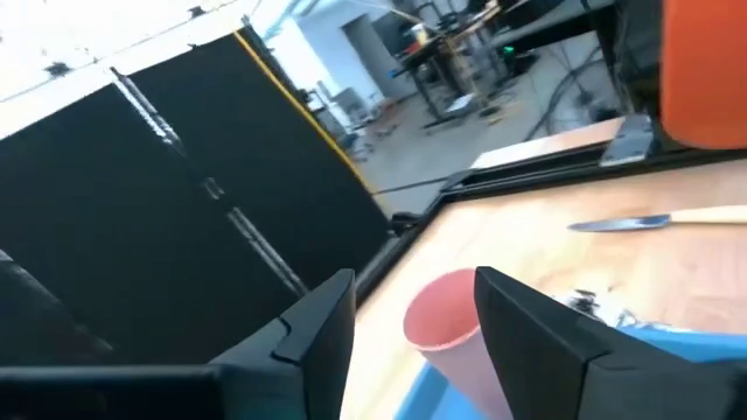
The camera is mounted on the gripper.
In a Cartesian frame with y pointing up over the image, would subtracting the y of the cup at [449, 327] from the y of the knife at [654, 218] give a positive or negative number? positive
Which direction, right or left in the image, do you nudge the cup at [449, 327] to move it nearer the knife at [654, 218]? right
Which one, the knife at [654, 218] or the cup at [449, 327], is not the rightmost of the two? the cup
